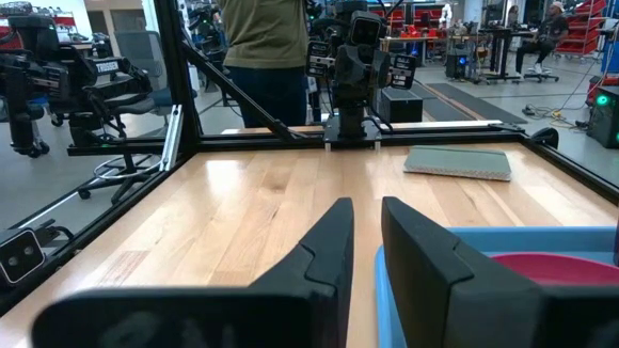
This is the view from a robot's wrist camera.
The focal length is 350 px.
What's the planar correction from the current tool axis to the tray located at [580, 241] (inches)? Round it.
10 inches right, 7 inches down
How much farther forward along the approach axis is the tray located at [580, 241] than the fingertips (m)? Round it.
0.22 meters
